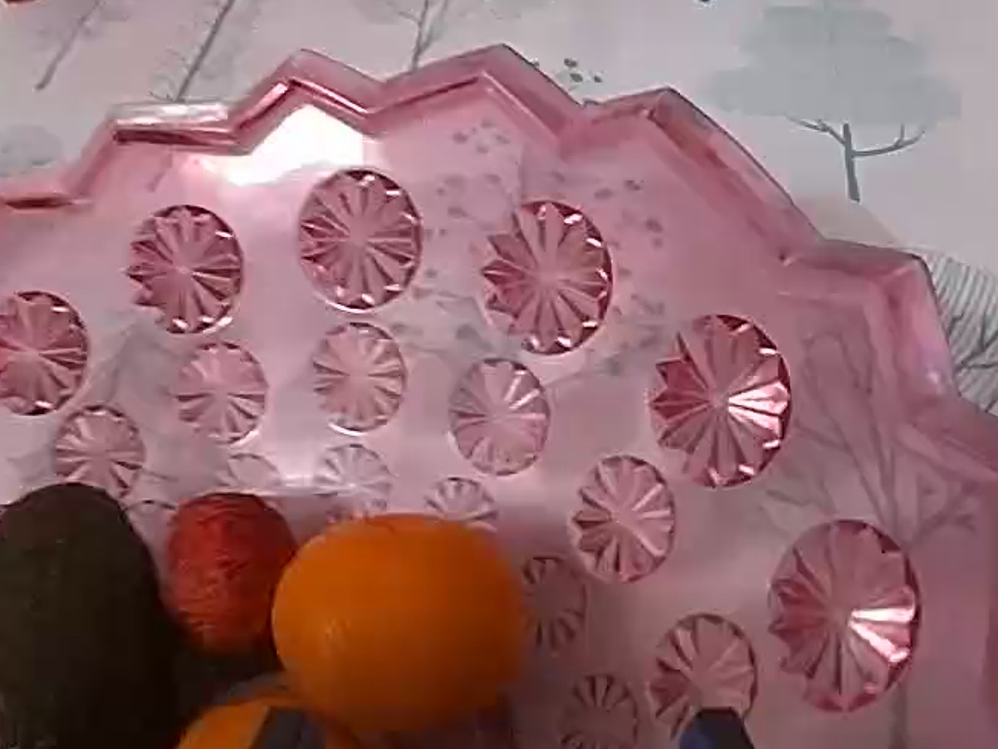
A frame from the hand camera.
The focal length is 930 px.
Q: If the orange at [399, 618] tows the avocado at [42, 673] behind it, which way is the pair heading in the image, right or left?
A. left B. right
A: B. right
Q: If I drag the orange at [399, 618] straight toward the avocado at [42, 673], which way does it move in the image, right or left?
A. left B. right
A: A. left
